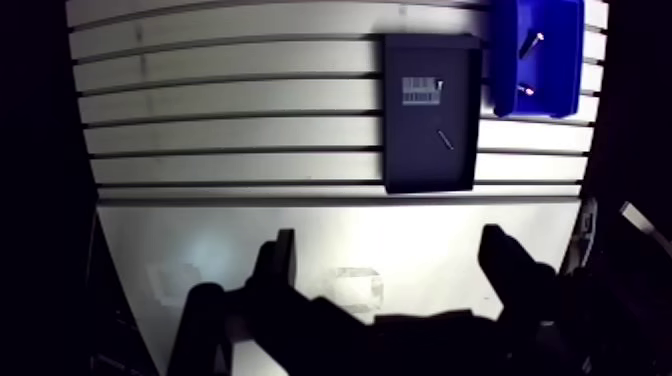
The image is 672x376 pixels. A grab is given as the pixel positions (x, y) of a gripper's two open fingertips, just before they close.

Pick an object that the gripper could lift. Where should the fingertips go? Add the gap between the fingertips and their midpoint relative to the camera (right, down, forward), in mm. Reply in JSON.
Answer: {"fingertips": [[438, 60], [441, 20]], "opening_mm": 53, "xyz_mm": [149, -190, 442]}

